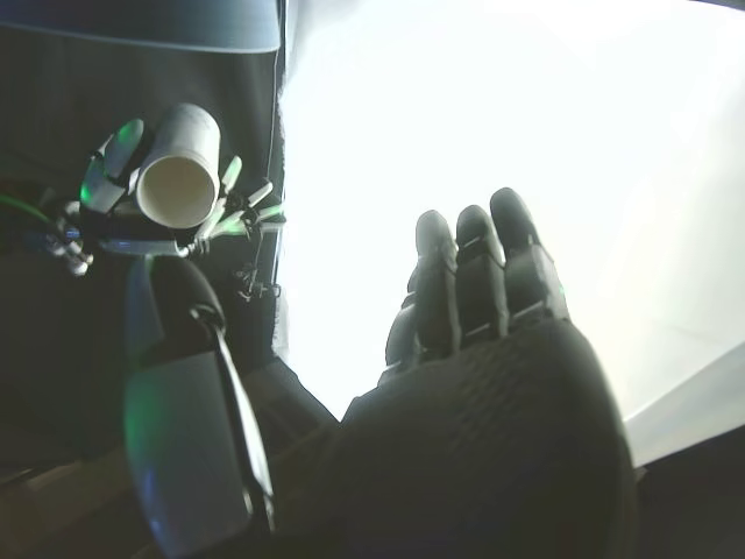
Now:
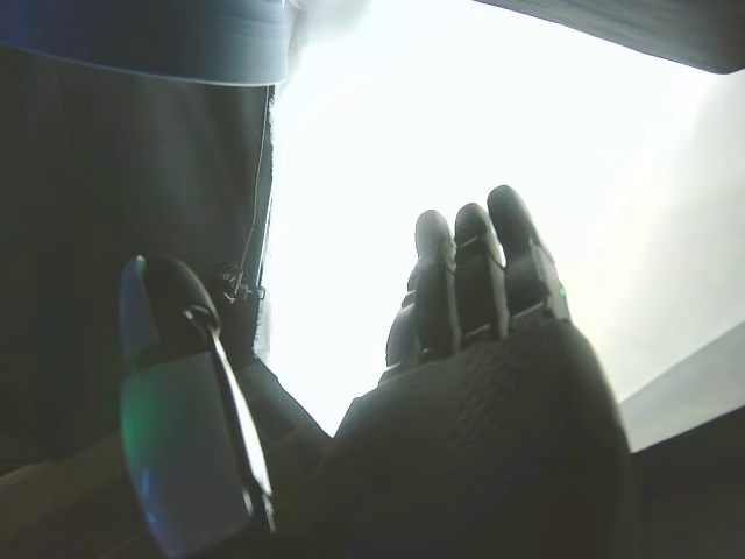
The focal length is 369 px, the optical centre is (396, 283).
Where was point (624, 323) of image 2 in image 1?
[666, 310]
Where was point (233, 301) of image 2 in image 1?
[248, 299]
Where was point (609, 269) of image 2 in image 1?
[647, 251]
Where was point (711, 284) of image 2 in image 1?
out of view
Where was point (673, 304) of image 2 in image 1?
[723, 288]
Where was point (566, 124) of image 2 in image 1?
[595, 91]
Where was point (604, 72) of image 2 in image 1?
[638, 29]
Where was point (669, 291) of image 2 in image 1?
[719, 273]
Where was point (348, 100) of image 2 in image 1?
[357, 85]
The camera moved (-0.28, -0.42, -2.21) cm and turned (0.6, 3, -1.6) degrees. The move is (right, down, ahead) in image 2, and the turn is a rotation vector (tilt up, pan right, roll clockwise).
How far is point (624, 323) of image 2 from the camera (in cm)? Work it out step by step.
Same point in image 1: (666, 310)
Lens distortion: too large to triangulate
Depth ~ 29.4 cm
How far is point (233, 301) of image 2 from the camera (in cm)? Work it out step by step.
Same point in image 1: (248, 299)
Lens distortion: small
Corrected for the turn = (248, 299) rotated by (-0.6, -3, 1.6) degrees = (225, 299)
Shift in x = 225 - 233 = -8 px, too small to triangulate
Depth ~ 67.0 cm
